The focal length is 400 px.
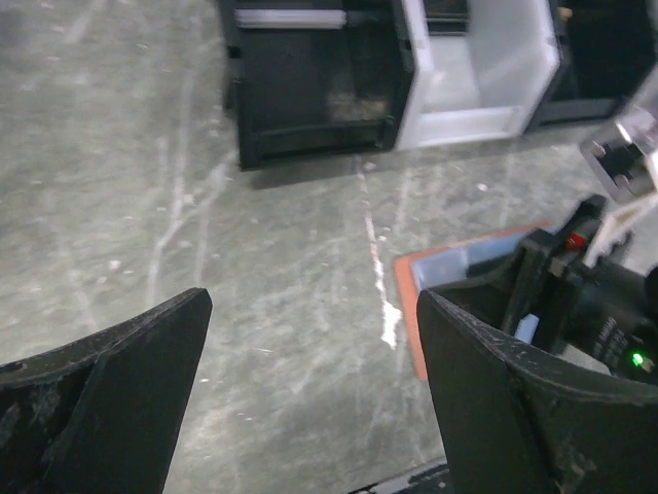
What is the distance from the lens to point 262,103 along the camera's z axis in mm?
306

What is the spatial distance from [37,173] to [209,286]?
133mm

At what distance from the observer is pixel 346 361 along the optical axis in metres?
0.32

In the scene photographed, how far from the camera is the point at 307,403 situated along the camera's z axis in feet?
1.02

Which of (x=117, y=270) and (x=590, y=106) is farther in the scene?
(x=590, y=106)

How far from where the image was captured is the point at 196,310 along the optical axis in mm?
136

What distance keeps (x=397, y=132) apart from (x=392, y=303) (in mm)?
136

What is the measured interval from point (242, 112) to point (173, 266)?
0.12 metres

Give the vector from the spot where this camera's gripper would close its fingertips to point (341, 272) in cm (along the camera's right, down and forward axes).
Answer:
(1.0, -0.1, 17.4)

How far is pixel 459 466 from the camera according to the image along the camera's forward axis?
0.10 metres

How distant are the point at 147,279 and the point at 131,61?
154mm

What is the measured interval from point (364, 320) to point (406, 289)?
0.148ft

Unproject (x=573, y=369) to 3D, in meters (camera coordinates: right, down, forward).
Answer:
(0.048, 0.024, 0.078)

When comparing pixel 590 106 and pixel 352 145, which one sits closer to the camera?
pixel 352 145

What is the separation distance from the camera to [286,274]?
309 mm

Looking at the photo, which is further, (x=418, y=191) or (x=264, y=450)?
(x=418, y=191)

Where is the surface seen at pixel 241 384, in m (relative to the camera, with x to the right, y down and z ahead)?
(-0.064, 0.099, 0.296)

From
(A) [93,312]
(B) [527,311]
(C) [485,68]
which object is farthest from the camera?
(C) [485,68]

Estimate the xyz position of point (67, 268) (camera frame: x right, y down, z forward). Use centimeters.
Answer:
(-17.3, 1.2, 26.5)

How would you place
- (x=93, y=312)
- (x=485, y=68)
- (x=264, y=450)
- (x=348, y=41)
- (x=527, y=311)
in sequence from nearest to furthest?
(x=527, y=311) → (x=93, y=312) → (x=264, y=450) → (x=348, y=41) → (x=485, y=68)

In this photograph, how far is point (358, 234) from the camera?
1.078 feet

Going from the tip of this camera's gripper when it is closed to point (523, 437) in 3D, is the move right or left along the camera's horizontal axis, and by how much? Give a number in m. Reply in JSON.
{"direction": "right", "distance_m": 0.034}

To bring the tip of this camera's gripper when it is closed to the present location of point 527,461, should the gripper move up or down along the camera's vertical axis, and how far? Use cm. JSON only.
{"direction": "down", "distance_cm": 1.8}

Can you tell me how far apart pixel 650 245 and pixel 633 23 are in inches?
8.79

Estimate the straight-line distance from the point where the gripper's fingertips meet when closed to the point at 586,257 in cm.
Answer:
16.0

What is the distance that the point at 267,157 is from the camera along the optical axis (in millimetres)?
277

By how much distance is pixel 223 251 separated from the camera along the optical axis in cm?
29.6
